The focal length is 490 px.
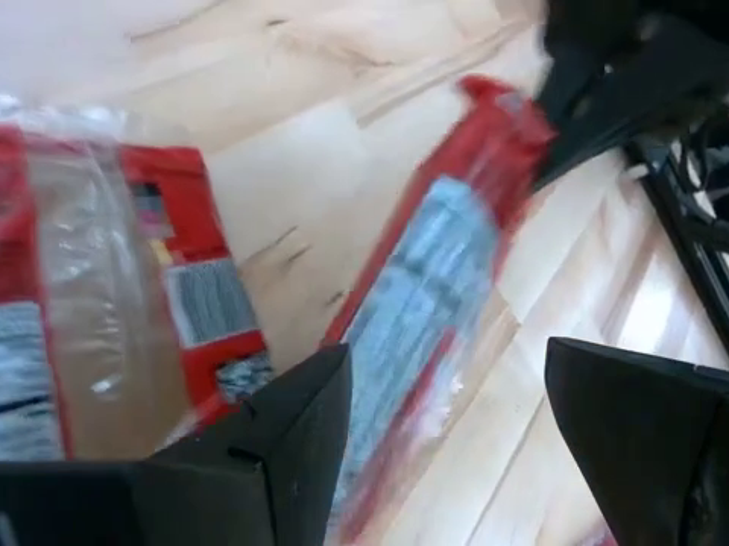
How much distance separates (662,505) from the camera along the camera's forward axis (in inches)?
2.39

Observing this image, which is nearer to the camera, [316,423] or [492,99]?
[316,423]

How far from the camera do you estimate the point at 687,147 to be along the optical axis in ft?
1.70

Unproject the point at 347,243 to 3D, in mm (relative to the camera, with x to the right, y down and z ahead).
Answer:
(-8, -14, 240)

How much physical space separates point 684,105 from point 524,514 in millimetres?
230

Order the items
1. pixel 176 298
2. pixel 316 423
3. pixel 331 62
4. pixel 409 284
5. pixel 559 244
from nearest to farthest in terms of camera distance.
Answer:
pixel 316 423, pixel 409 284, pixel 176 298, pixel 331 62, pixel 559 244

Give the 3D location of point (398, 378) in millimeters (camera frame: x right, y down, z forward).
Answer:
(9, 27, 123)

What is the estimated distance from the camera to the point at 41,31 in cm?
17.8

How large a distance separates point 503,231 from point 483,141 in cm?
2.7

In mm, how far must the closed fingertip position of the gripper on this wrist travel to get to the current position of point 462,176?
51

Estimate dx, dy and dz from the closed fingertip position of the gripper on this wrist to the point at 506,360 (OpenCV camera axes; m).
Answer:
(0.070, 0.034, 0.190)

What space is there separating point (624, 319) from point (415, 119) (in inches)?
10.44

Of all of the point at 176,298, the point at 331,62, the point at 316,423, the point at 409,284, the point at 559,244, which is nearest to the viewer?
the point at 316,423

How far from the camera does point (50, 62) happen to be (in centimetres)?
17.7

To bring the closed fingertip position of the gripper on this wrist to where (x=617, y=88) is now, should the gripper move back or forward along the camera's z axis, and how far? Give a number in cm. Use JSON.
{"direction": "forward", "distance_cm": 4.6}

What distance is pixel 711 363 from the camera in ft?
1.71

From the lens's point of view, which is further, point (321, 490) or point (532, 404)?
point (532, 404)

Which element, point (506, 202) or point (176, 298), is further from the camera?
point (176, 298)

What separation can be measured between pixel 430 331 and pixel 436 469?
144 mm

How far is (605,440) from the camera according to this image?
0.08 m

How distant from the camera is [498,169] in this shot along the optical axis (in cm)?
13.5

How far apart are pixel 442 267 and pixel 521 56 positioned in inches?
13.55

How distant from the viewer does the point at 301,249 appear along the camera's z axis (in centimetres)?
22.4

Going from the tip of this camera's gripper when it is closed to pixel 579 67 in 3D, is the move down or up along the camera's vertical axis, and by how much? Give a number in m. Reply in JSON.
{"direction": "up", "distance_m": 0.089}

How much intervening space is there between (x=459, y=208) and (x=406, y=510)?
0.16 m

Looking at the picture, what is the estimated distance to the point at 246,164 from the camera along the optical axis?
216 millimetres

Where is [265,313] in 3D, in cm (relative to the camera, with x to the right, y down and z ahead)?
(-4.0, 1.7, 20.5)
